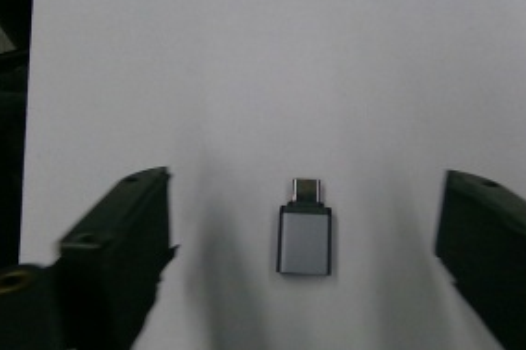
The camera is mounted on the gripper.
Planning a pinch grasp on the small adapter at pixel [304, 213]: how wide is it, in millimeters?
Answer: 14 mm
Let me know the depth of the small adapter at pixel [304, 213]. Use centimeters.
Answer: 11.1 cm
